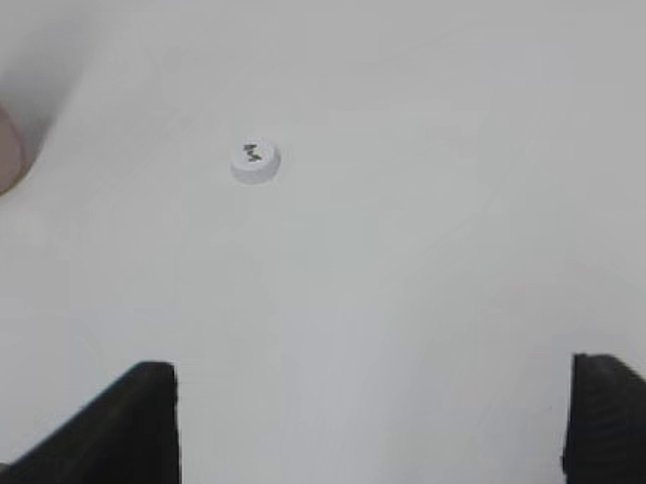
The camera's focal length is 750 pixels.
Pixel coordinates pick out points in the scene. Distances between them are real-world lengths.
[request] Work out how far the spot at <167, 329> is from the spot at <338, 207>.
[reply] roughly 12.1 cm
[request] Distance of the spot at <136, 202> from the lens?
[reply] roughly 46.9 cm
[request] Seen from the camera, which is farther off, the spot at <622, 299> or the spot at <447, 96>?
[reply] the spot at <447, 96>
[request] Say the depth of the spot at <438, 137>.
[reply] roughly 47.9 cm
